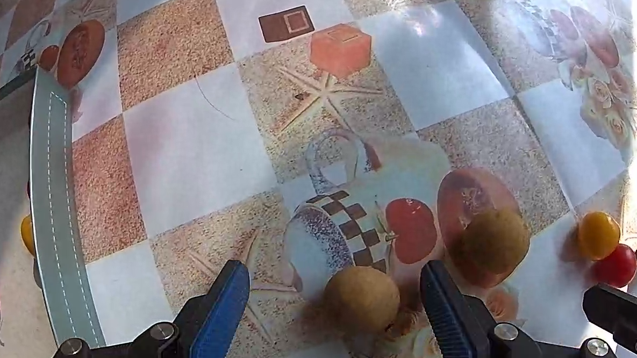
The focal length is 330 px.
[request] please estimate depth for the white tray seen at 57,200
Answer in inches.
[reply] Estimated at 4.4 in.
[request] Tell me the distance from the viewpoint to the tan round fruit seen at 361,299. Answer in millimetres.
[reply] Its depth is about 104 mm.
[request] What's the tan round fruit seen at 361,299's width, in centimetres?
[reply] roughly 2.3 cm
